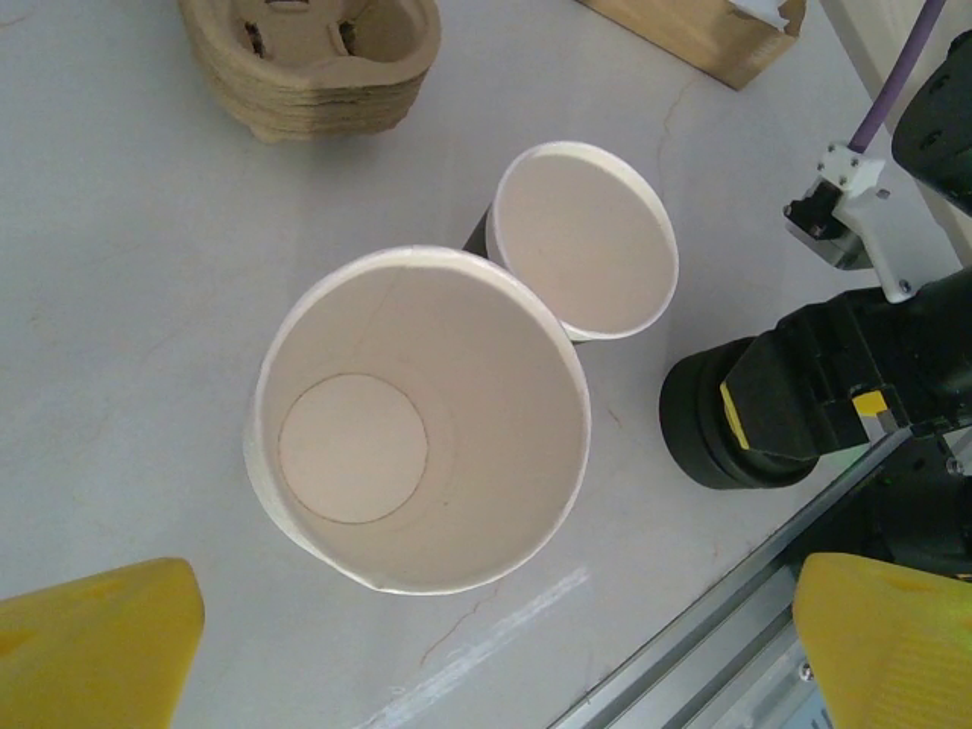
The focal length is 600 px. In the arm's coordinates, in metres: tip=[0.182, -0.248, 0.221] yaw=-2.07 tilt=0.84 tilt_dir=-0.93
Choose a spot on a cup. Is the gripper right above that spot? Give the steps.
Cup: pixel (574, 224)
Going straight down, the gripper lands at: (407, 573)
Gap right in the picture ~ 0.082 m
Gap up in the picture ~ 0.134 m
Picture right, in the arm's axes = (cos(yaw), sin(yaw)) = (cos(-2.07), sin(-2.07)) = (-0.479, -0.878)
Picture up, in the arm's axes = (-sin(yaw), cos(yaw)) = (0.878, -0.479)
Move = gap right * picture right + gap up * picture up = 0.082 * (-0.479, -0.878) + 0.134 * (0.878, -0.479) = (0.078, -0.136) m
Target = tip + move = (0.182, -0.248) + (0.078, -0.136) = (0.260, -0.384) m
Distance to move = sqrt(0.078**2 + (-0.136)**2) = 0.157 m
Lined up (within 0.02 m)? 0.157 >= 0.02, so no
